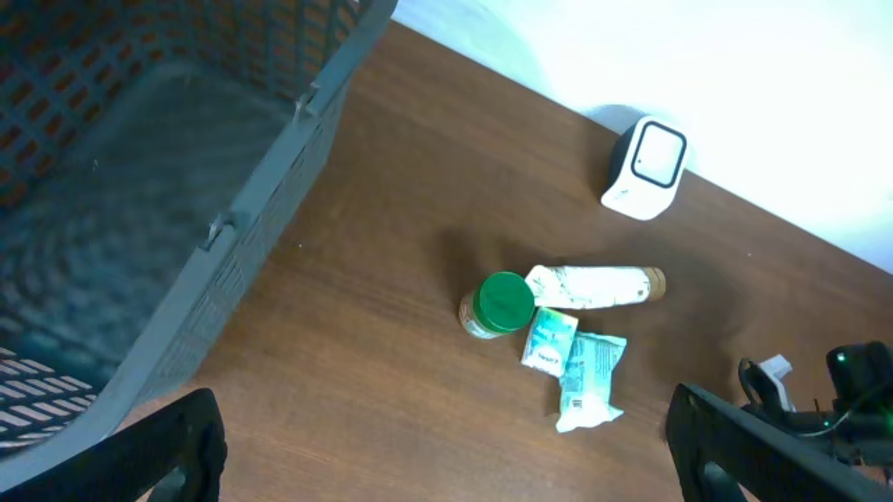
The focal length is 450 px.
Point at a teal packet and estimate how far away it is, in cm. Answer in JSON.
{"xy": [588, 410], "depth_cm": 53.4}
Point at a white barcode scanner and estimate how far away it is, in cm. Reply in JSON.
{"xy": [649, 154], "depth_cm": 64.2}
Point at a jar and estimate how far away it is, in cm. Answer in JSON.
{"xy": [497, 306], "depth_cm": 50.2}
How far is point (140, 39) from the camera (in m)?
0.514
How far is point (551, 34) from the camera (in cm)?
63.0
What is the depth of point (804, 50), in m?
0.540
